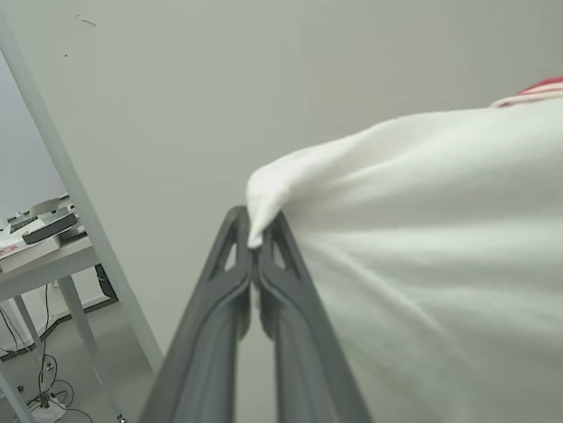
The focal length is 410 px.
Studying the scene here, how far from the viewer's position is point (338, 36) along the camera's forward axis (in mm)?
524

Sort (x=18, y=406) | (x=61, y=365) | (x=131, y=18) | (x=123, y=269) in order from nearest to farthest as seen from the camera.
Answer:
(x=131, y=18) < (x=123, y=269) < (x=18, y=406) < (x=61, y=365)

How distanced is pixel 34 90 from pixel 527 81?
67.0 cm

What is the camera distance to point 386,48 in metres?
0.528

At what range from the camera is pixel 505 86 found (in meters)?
0.542

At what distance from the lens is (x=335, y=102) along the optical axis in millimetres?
544

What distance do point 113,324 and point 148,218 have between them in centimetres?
193.8

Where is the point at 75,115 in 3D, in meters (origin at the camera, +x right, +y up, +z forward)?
(-0.292, 0.136, 0.540)

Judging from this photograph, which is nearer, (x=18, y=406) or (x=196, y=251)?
(x=196, y=251)

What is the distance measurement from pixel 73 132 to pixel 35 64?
4.25 inches

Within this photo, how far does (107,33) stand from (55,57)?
0.274 feet

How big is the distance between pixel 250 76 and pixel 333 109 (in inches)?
4.70

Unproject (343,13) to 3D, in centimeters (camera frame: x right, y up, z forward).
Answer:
(8.0, 25.5, 51.8)

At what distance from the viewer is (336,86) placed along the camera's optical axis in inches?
21.22

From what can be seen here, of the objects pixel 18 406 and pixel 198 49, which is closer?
pixel 198 49

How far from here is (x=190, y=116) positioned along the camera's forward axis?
0.544 m

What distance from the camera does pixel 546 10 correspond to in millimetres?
521

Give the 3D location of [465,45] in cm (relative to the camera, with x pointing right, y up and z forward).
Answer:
(23.4, 21.2, 52.9)

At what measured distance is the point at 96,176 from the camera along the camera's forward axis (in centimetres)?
55.8

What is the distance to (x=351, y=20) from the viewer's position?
0.520 m

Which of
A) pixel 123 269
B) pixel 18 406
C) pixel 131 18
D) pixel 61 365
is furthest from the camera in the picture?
pixel 61 365

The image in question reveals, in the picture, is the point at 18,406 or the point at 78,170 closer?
the point at 78,170

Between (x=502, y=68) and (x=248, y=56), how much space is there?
328mm
